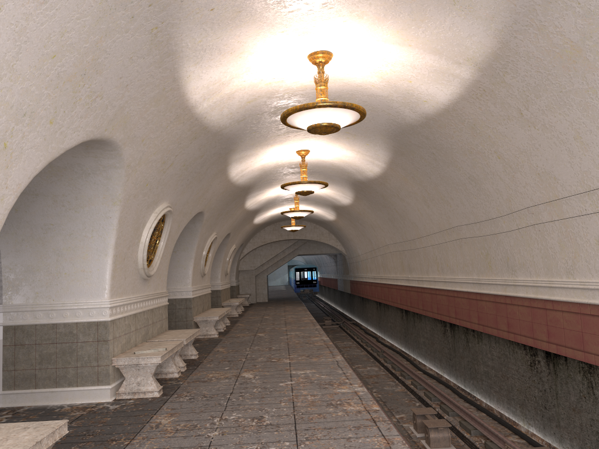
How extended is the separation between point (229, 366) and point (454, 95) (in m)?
5.34

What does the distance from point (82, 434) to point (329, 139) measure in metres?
6.73

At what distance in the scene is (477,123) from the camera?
6.57m

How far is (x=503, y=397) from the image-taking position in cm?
846

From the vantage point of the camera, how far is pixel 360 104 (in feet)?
25.6

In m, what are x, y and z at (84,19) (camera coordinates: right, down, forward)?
(-1.47, -1.40, 3.55)

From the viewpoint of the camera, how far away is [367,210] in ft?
50.1

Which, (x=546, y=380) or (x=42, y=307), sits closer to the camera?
(x=42, y=307)

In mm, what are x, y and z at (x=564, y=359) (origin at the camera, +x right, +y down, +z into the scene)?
(3357, 1717, 6578)

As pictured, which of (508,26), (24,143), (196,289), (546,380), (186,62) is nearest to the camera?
(24,143)

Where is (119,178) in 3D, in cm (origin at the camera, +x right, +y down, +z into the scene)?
(-207, -53, 596)

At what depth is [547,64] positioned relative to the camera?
188 inches

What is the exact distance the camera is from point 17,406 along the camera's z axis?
6.26m

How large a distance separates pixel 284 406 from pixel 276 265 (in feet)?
71.5

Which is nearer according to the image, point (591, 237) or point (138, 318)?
point (591, 237)

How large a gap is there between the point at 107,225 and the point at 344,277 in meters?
22.3

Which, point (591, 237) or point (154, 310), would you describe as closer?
point (591, 237)

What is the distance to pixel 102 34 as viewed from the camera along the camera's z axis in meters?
3.82

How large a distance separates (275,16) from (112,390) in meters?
4.77

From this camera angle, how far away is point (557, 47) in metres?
4.51

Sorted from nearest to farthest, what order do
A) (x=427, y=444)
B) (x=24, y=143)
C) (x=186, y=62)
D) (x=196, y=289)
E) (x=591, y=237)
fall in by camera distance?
(x=24, y=143) → (x=186, y=62) → (x=591, y=237) → (x=427, y=444) → (x=196, y=289)

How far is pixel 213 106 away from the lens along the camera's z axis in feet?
21.8

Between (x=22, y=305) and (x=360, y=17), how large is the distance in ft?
17.0
